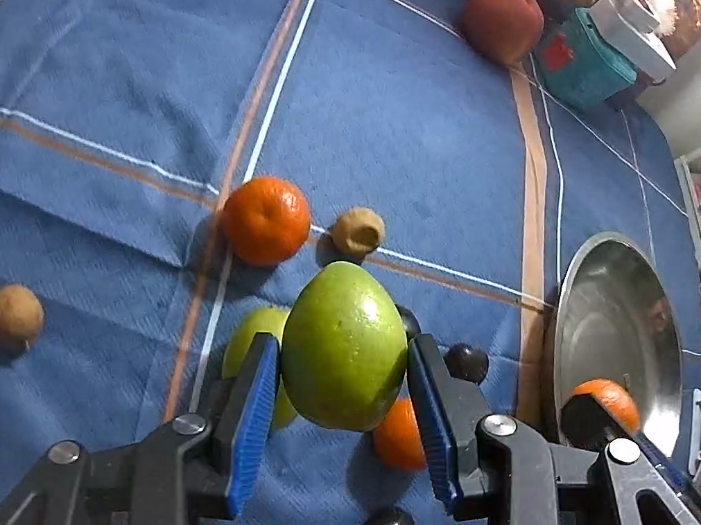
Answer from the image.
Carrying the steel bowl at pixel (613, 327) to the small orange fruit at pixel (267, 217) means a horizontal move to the left in the frame.
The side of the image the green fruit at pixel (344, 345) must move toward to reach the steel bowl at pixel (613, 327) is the right.
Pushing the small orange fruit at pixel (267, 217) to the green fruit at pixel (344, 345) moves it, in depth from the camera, closer
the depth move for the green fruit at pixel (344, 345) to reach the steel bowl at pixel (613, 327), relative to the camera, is farther
